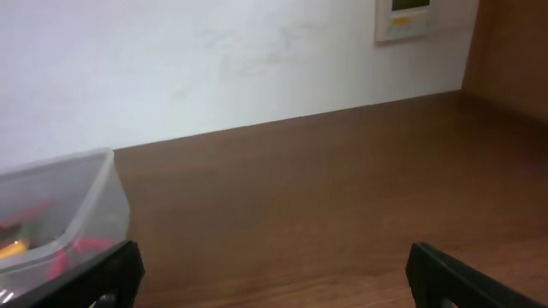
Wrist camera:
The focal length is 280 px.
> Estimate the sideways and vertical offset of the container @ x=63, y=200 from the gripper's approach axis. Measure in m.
It's 0.288 metres left and 0.146 metres down.
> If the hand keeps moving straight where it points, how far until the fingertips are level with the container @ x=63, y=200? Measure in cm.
Still 24.4 centimetres.
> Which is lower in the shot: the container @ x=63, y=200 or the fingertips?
In the shot, the fingertips appear lower than the container @ x=63, y=200.
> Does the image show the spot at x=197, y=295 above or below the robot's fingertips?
The spot at x=197, y=295 appears below the robot's fingertips in the image.
